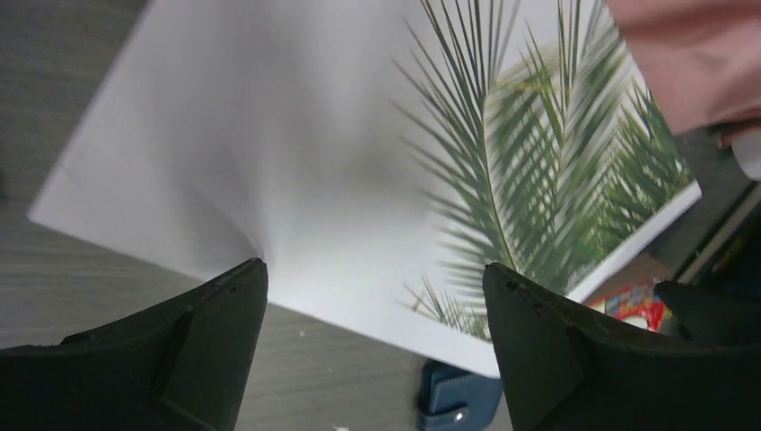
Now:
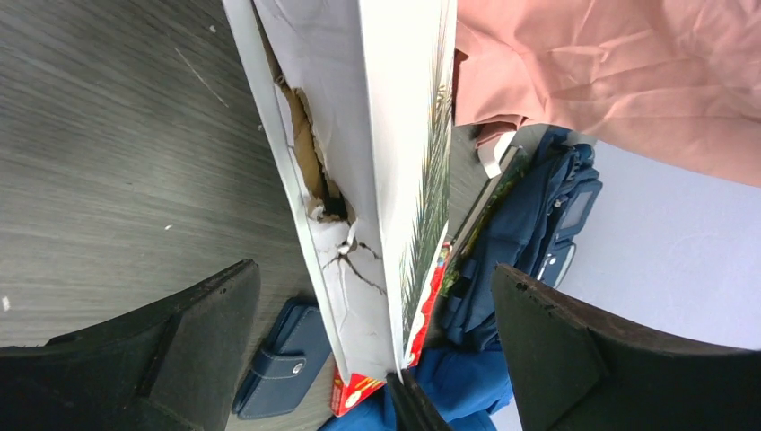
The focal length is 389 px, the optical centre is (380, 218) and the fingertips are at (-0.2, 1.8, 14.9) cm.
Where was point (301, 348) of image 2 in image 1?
[458, 401]
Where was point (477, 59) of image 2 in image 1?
[671, 56]
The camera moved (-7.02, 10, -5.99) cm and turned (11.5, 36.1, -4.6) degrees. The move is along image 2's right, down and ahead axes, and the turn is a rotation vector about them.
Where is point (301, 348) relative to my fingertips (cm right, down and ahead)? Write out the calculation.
In image 1: (458, 401)
Lens distortion: small
Corrected for the turn = (458, 401) rotated by (-11.5, -36.1, 4.6) degrees = (169, 531)
Shift in y = 531 - 348 = 183 px
Pixels from centre = 531 - 218 = 313 px
Depth = (focal length * move down - pixels from centre * move ahead) / shift = (389 * 10 - 313 * (-5.99)) / 183 = (3890 - (-1874.87)) / 183 = 5764.87 / 183 = 31.5 cm
Right of the camera = (x - centre x) * depth / focal length = (301 - 380) * 31.5 / 389 = -6.4 cm
Down from the camera = (y - centre y) * depth / focal length = (348 - 218) * 31.5 / 389 = 10.5 cm
From the fingertips = (right, down, depth) - fingertips = (-6.4, 10.5, 31.5) - (-0.2, 1.8, 14.9) = (-6.2, 8.7, 16.6) cm
Would the fingertips close on that exact spot? no
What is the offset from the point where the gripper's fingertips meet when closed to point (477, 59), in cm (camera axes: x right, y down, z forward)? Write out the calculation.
In image 1: (671, 56)
Lens distortion: small
Corrected for the turn = (671, 56) rotated by (-11.5, -36.1, 4.6) degrees = (385, 175)
Shift in y = 175 - 59 = 116 px
Pixels from centre = 175 - 218 = -43 px
Depth = (focal length * move down - pixels from centre * move ahead) / shift = (389 * 10 - (-43) * (-5.99)) / 116 = (3890 - 257.57) / 116 = 3632.43 / 116 = 31.3 cm
Right of the camera = (x - centre x) * depth / focal length = (477 - 380) * 31.3 / 389 = 7.8 cm
Down from the camera = (y - centre y) * depth / focal length = (59 - 218) * 31.3 / 389 = -12.8 cm
From the fingertips = (right, down, depth) - fingertips = (7.8, -12.8, 31.3) - (-0.2, 1.8, 14.9) = (8.0, -14.6, 16.4) cm
Would the fingertips close on that exact spot? no
